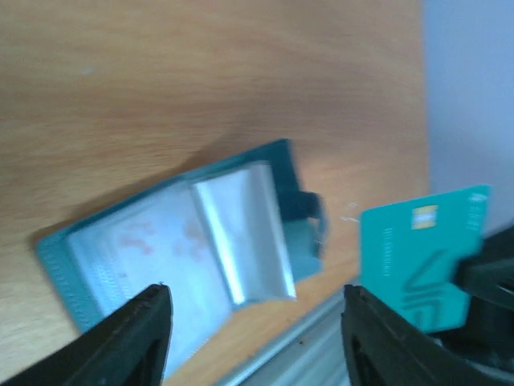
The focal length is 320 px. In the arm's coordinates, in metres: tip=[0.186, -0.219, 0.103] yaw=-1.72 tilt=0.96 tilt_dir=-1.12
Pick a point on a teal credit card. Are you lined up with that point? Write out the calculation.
Teal credit card: at (414, 240)
Where the gripper would land if lowered vertically: (120, 261)
Offset right in the image ~ 0.070 m
Offset up in the image ~ 0.015 m
Image right, in the arm's axes = (cos(yaw), sin(yaw)) = (cos(-1.72), sin(-1.72)) = (-0.149, -0.989)
Image up, in the arm's axes = (-sin(yaw), cos(yaw)) = (0.989, -0.149)
Move = offset right * image right + offset up * image up = 0.070 * (-0.149, -0.989) + 0.015 * (0.989, -0.149) = (0.004, -0.071) m
New position = tip + move = (0.186, -0.219) + (0.004, -0.071) = (0.190, -0.290) m
Distance to move = sqrt(0.004**2 + (-0.071)**2) = 0.071 m
Lined up (within 0.02 m)? 0.071 >= 0.02, so no
